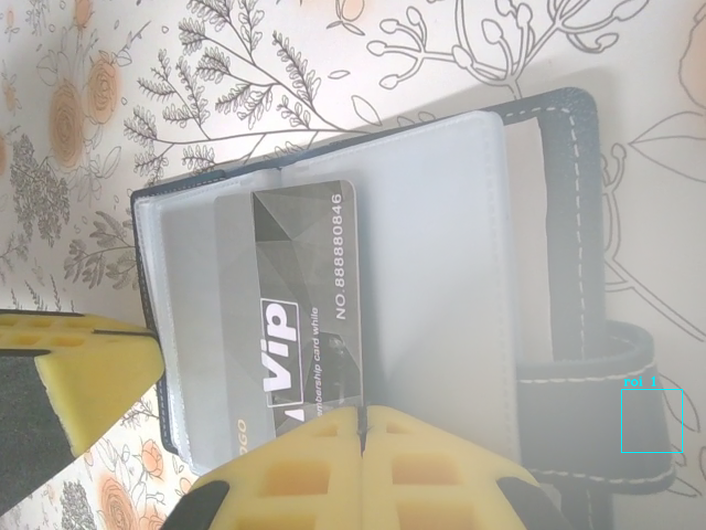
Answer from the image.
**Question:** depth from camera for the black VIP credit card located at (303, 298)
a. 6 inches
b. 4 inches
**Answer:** b

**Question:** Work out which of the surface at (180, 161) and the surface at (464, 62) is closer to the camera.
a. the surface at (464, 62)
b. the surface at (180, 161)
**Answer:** a

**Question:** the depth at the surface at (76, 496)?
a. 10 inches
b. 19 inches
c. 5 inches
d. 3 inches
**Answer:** a

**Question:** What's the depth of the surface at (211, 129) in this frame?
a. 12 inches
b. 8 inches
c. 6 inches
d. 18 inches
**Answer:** c

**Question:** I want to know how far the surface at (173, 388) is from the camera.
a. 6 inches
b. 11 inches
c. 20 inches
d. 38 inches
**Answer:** a

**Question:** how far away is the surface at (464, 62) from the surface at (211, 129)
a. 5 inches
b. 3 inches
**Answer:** b

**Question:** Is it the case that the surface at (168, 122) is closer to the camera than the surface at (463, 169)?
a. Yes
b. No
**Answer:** b

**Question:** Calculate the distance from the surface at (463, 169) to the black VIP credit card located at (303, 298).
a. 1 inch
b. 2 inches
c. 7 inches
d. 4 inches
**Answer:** b

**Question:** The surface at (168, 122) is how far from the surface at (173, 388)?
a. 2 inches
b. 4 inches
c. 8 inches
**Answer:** b

